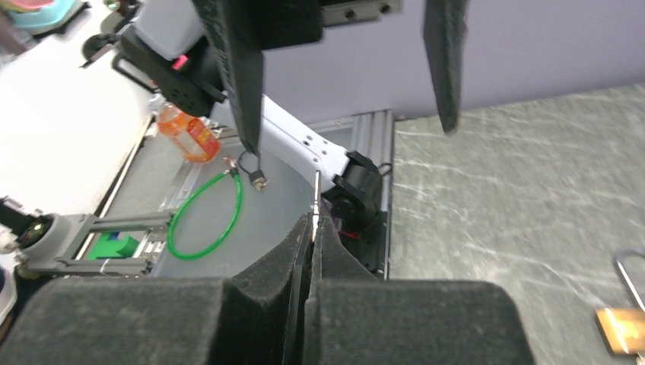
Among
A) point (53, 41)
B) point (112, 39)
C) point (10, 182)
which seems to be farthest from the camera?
point (53, 41)

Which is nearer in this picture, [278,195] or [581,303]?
[581,303]

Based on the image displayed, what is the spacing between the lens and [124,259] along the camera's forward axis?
0.731 m

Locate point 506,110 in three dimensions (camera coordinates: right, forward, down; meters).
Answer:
(0.352, 0.650, -0.140)

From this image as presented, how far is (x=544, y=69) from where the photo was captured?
0.619 metres

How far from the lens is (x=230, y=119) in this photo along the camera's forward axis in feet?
1.438

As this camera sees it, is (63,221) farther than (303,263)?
Yes

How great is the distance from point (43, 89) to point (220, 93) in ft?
8.262

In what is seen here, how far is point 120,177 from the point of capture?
8.434ft

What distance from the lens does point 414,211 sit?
58.0cm

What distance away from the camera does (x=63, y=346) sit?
0.096ft

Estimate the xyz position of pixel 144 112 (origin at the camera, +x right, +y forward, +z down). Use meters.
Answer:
(-1.675, 2.979, -0.626)

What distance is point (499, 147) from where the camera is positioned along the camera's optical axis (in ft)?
1.975

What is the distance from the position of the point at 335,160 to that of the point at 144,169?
8.310ft

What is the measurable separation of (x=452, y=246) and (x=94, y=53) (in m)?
0.805

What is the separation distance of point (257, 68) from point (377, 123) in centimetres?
60.1

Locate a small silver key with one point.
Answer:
(317, 192)

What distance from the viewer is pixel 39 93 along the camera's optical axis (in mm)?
2136
